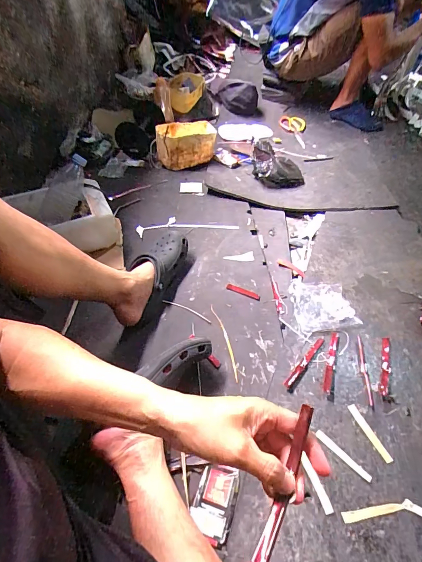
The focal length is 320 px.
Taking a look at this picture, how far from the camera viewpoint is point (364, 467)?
52.5 centimetres

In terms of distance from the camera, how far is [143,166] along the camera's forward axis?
1.041 meters

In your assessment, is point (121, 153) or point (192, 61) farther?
point (192, 61)

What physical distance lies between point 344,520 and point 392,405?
214 millimetres

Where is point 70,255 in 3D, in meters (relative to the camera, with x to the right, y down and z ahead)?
(-0.225, -0.040, 0.517)

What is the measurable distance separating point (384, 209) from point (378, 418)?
641mm

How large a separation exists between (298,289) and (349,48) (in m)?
1.286

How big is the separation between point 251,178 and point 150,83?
493 millimetres

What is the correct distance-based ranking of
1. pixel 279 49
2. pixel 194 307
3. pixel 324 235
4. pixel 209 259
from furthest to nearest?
pixel 279 49 > pixel 324 235 > pixel 209 259 > pixel 194 307

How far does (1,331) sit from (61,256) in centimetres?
17.8

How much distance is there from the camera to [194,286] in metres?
0.767

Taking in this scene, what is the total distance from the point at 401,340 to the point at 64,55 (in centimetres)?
125.9

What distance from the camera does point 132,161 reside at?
1.043 m

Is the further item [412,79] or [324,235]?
[412,79]

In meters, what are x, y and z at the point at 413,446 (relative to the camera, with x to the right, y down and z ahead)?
(0.344, 0.282, 0.548)

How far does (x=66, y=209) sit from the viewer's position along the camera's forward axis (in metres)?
0.828

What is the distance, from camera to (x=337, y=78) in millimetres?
1505

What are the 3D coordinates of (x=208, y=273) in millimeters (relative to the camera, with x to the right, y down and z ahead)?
(-7, -17, 789)

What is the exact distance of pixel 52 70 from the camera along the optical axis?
0.988 m

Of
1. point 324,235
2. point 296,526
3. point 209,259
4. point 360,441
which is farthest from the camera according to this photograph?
point 324,235

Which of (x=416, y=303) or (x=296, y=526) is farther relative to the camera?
(x=416, y=303)

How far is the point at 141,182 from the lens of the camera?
0.983 metres

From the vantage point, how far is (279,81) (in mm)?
1411
